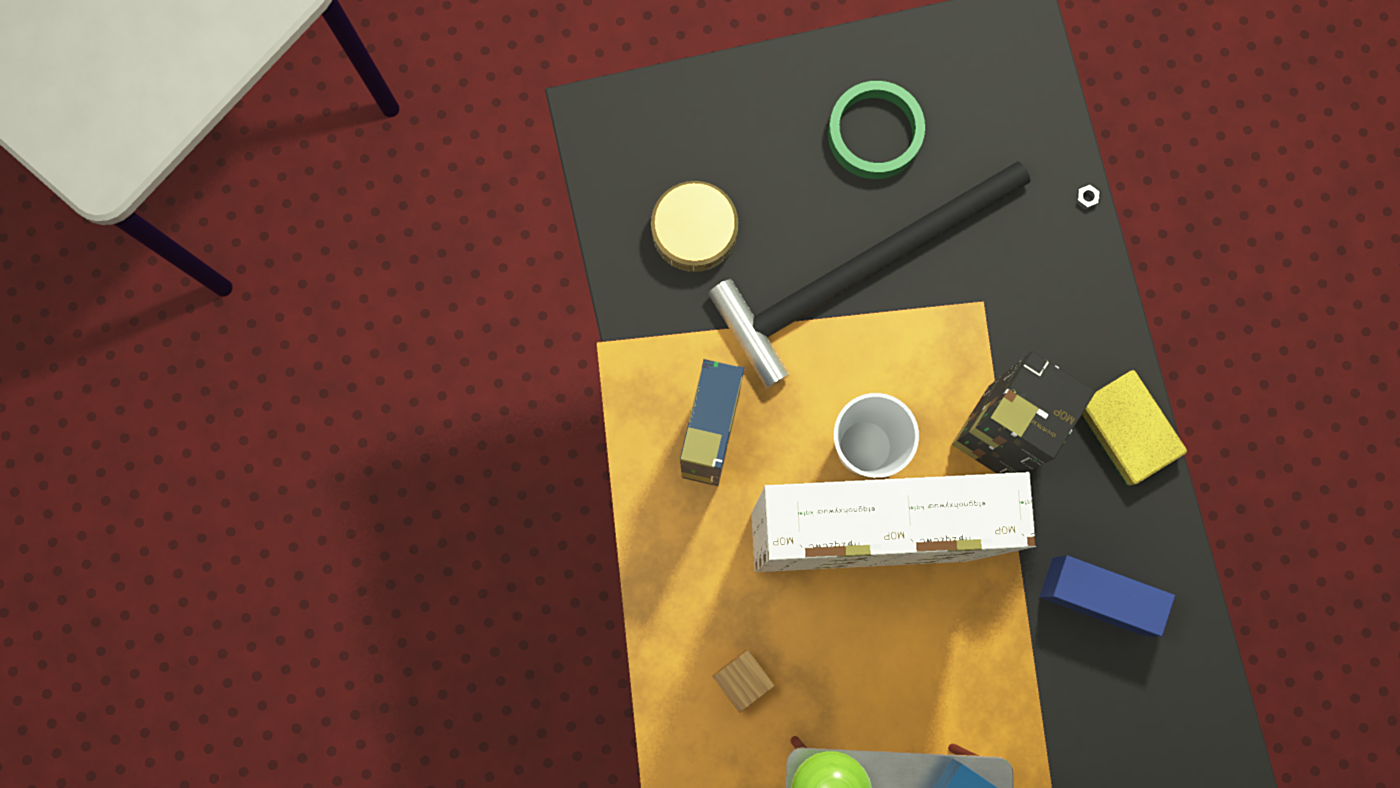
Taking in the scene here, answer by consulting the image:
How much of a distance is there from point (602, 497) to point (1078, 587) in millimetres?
1001

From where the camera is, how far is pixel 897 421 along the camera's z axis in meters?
1.391

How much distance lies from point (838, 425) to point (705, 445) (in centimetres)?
14.7

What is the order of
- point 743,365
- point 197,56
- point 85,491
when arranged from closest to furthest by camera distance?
point 743,365 → point 197,56 → point 85,491

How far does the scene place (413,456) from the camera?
2.244m

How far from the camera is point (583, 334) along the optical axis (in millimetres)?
2273

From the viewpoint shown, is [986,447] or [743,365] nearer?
[986,447]

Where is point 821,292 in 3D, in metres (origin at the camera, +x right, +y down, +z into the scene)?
(0.118, -0.099, 1.440)

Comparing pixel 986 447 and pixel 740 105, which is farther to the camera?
pixel 740 105

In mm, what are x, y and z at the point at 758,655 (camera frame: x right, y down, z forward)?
(56, 249, 1413)

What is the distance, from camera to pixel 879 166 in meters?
1.461

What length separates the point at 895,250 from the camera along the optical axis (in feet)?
4.749

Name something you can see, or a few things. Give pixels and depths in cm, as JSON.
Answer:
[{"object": "box", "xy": [711, 422], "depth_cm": 127.5}]

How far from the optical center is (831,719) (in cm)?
140.4

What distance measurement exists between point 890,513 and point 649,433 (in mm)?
368

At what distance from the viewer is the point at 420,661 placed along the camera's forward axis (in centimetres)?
219.8

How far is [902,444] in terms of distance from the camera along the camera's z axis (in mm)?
1392

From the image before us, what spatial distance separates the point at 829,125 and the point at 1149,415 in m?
0.421
